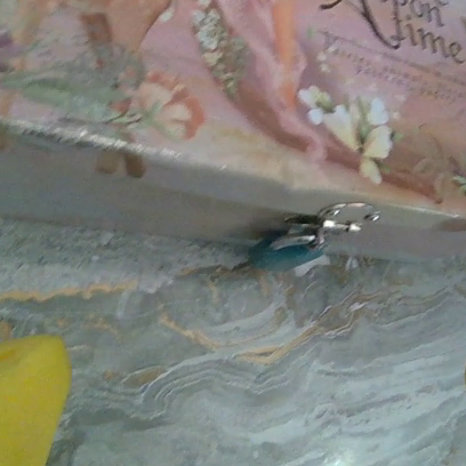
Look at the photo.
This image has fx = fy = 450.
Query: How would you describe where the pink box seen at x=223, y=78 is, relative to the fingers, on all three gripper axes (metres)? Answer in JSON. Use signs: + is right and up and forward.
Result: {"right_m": -0.011, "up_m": 0.045, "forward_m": 0.058}
